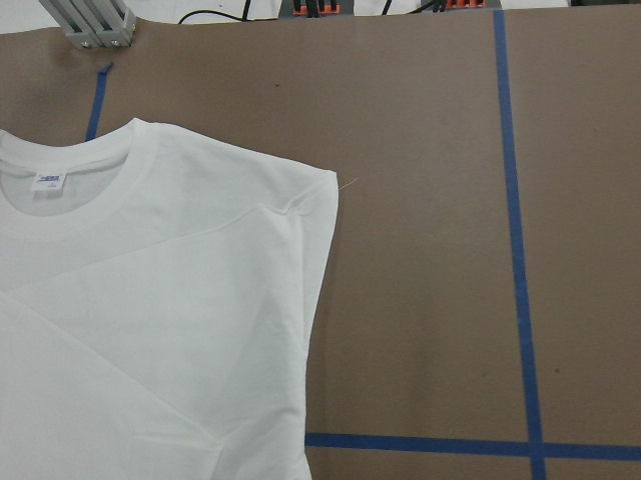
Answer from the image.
So which is further, the point at <448, 434> or the point at <360, 225>?
point at <360, 225>
Let me know the depth of the point at <59, 404>. I need it in inches.
15.0
Tell me which of the point at <534, 91> and the point at <470, 455> sits nearer to the lens.
point at <470, 455>
How far back from the lens is the point at <333, 306> (inches)?
15.2
